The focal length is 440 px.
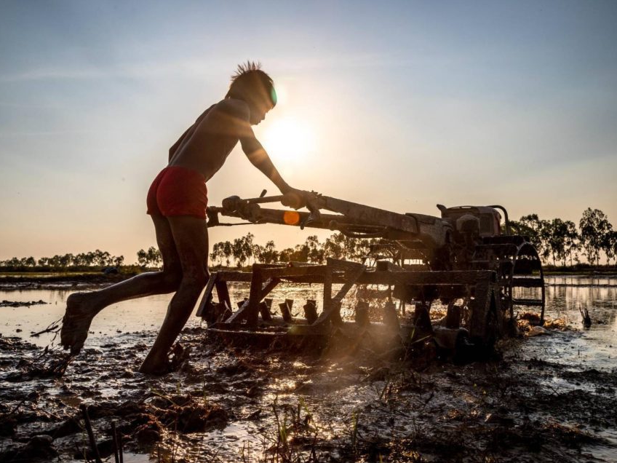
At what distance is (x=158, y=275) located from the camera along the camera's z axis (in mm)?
3423

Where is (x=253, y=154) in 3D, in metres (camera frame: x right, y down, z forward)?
(-0.44, -0.61, 3.50)

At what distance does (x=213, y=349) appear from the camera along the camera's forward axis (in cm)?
585

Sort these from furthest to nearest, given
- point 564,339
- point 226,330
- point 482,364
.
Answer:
point 564,339, point 226,330, point 482,364

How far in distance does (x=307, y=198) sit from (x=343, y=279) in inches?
73.0

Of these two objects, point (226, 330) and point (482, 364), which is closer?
point (482, 364)

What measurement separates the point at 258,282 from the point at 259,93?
299 cm

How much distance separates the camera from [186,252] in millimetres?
3253

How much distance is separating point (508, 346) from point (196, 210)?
5267mm

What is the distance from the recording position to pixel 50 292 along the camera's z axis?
72.9ft

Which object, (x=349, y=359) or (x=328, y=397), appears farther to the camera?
(x=349, y=359)

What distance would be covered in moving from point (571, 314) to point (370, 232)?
7.54m

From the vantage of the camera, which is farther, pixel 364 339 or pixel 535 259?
pixel 535 259

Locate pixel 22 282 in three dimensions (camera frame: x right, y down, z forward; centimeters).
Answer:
(-2197, 393, 3315)

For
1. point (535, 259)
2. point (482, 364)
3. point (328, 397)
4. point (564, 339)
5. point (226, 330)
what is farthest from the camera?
point (535, 259)

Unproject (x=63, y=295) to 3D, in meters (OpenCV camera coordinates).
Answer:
(-10.88, 2.86, 19.25)

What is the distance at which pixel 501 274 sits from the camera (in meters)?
8.33

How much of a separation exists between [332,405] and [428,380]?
1320 mm

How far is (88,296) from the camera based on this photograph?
3.15 m

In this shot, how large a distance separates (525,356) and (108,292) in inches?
198

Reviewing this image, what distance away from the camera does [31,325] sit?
8782 millimetres

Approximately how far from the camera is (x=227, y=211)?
4.44 m

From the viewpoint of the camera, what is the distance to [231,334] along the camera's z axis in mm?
5955
